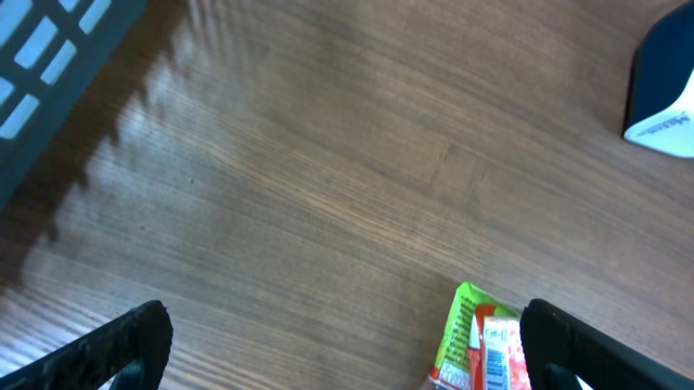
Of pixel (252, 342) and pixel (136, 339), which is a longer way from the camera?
Pixel (252, 342)
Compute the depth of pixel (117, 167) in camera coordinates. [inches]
9.7 in
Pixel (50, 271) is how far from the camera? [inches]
9.1 in
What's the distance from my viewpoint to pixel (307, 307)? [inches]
10.1 in
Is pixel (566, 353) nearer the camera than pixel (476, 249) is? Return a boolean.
True
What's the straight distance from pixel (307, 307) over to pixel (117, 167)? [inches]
6.6 in
